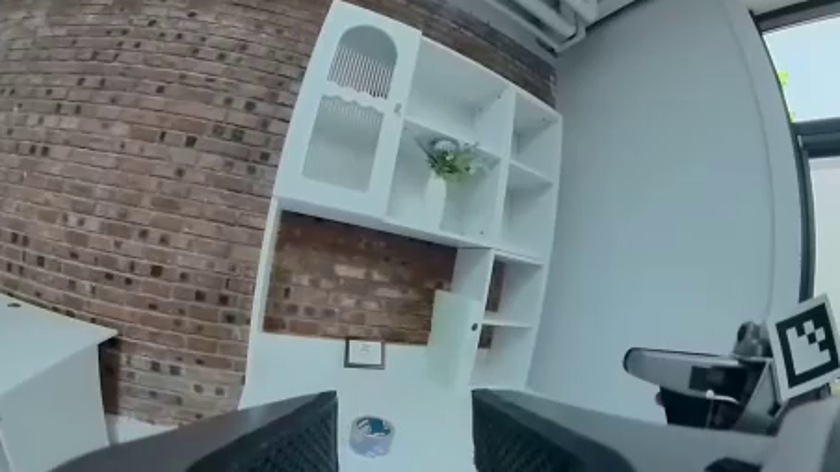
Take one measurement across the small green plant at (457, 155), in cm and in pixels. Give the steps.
Actual size: about 15.4 cm
Opposite edges: (430, 165), (474, 150)
Size in pixels = sqrt((474 - 430)^2 + (165 - 150)^2) = 46 px
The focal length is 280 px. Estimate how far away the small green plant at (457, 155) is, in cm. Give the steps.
Depth = focal length * actual size / size in pixels = 280 * 15.4 / 46 = 93.7 cm
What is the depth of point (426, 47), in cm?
88.0
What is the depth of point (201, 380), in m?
0.898
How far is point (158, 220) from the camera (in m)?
0.833
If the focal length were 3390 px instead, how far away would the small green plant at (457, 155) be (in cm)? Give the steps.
Depth = focal length * actual size / size in pixels = 3390 * 15.4 / 46 = 1134.9 cm
